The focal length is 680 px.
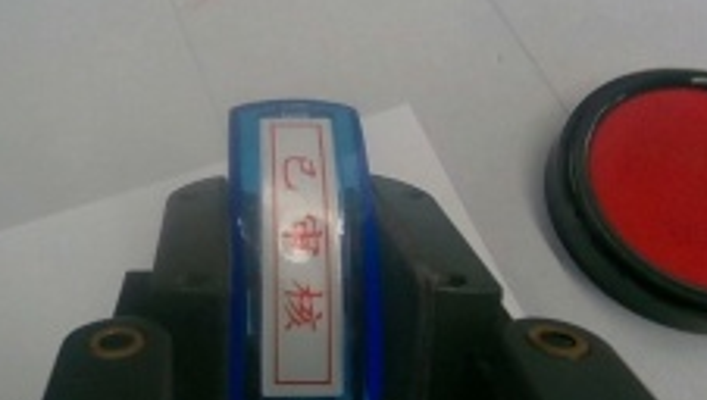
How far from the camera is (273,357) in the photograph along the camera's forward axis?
8.9 cm

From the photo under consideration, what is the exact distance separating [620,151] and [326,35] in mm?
86

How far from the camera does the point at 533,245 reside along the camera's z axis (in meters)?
0.184

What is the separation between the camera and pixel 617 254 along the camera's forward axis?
0.171m

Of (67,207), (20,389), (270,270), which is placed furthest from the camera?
(67,207)

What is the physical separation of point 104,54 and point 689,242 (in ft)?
0.537

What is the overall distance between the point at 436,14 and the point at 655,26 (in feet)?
0.210

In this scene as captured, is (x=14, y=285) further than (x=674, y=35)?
No

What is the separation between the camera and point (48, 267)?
167mm

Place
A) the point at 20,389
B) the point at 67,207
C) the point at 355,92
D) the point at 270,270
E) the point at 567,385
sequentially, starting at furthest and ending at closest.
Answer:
the point at 355,92 → the point at 67,207 → the point at 20,389 → the point at 270,270 → the point at 567,385

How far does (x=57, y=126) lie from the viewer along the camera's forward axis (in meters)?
0.185

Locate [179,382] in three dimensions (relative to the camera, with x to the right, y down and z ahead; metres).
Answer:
(-0.020, 0.021, 0.075)

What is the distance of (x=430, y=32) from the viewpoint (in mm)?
211

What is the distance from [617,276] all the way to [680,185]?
2.9 cm

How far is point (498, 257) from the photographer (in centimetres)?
18.1

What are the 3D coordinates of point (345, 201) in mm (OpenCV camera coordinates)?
(-2, 0, 95)

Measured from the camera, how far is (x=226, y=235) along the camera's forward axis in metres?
0.088

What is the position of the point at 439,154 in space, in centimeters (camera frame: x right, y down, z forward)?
(2.2, -1.2, 19.3)

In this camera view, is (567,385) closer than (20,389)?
Yes

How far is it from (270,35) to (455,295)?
146 mm

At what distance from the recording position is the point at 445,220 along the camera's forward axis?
9.5cm

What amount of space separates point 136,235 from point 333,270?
0.098 meters

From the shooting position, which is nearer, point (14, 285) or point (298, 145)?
point (298, 145)
